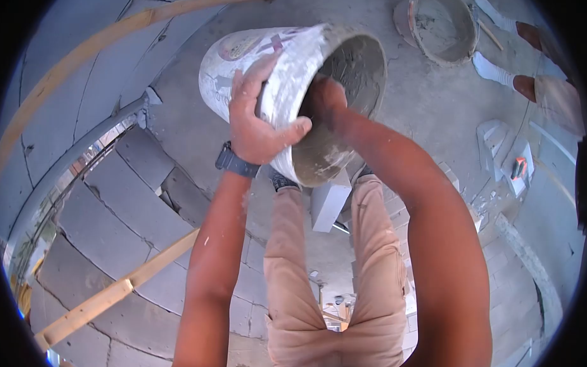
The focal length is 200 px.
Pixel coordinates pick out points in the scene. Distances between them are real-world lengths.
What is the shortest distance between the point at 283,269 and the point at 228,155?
401 millimetres

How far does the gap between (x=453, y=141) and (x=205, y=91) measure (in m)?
1.02

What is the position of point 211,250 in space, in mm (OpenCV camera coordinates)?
(-121, 99, 259)

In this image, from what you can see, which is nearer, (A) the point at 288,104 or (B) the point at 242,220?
(A) the point at 288,104

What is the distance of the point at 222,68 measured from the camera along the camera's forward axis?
32.1 centimetres

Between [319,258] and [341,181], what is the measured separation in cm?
83.1

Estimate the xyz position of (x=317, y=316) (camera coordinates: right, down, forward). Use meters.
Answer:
(0.068, 0.380, 0.463)

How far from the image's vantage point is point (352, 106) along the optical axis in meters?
0.46

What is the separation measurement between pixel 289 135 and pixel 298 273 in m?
0.45

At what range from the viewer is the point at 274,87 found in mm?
226

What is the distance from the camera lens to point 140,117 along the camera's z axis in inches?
24.75

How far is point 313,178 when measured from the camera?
40.5 cm

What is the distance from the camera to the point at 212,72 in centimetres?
35.0

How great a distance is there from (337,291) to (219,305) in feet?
6.00

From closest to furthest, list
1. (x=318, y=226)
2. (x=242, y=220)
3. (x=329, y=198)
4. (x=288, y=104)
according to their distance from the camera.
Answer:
1. (x=288, y=104)
2. (x=242, y=220)
3. (x=329, y=198)
4. (x=318, y=226)

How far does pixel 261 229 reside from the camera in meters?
1.14

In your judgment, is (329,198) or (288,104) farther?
(329,198)

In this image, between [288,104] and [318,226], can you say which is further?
[318,226]

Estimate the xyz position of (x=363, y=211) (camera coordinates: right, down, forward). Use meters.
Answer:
(0.261, 0.104, 0.694)

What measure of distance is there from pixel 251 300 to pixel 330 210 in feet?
2.14

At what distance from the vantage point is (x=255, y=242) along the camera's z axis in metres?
1.12

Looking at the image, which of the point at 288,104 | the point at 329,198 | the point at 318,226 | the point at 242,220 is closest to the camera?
the point at 288,104

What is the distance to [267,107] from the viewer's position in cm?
24.0
